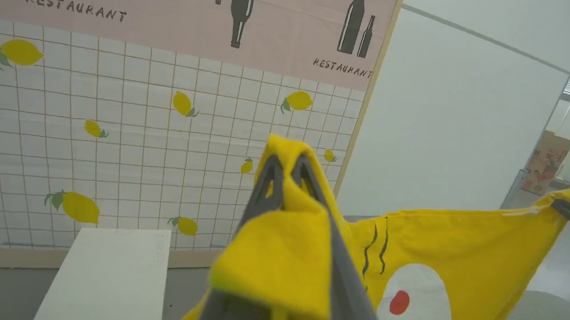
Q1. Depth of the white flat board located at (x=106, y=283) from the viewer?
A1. 569 millimetres or so.

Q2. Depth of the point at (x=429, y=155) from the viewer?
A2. 1186 millimetres or so.

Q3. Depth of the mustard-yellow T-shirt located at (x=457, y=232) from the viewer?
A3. 265 millimetres or so.

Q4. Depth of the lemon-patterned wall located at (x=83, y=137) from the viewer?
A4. 584 millimetres or so.

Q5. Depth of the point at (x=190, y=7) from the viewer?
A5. 536 millimetres or so.

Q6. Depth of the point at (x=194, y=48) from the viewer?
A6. 572 millimetres or so.

